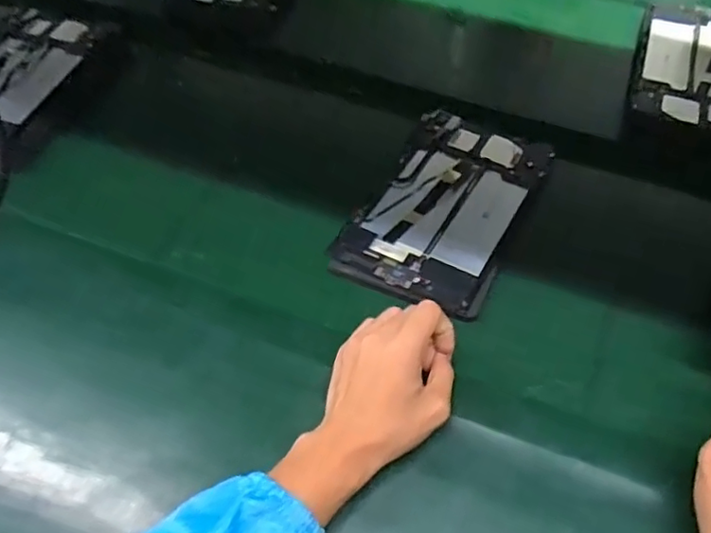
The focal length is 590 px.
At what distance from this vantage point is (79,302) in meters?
0.654

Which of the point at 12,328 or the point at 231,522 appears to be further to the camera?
the point at 12,328

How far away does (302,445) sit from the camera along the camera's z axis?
0.438 metres

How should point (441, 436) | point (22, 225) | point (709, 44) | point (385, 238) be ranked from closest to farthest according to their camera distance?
point (441, 436) → point (385, 238) → point (22, 225) → point (709, 44)

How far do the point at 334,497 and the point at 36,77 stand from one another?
1.997 ft

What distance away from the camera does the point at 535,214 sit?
593 millimetres

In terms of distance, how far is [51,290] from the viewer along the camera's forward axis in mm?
659

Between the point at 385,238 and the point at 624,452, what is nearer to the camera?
the point at 624,452

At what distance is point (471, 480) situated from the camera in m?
0.442

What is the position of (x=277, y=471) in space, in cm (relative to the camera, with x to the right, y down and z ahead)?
(-5.5, 15.0, 43.0)

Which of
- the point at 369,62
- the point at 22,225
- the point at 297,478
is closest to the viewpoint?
the point at 297,478

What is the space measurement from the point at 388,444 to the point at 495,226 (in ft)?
0.869

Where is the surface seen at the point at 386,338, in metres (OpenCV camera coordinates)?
(0.025, 0.055, 0.449)

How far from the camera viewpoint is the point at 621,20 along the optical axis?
107.4 centimetres

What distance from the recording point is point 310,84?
790 millimetres

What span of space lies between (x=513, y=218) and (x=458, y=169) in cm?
8.0

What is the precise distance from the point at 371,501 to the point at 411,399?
0.089 m

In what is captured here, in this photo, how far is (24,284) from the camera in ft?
2.122

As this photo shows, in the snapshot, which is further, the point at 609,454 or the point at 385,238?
the point at 385,238

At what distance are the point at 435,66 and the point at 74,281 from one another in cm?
72.4

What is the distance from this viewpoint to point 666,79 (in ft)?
2.251

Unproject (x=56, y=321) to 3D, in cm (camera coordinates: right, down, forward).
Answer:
(-30.1, 5.8, 63.8)

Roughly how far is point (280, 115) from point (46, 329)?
1.202ft
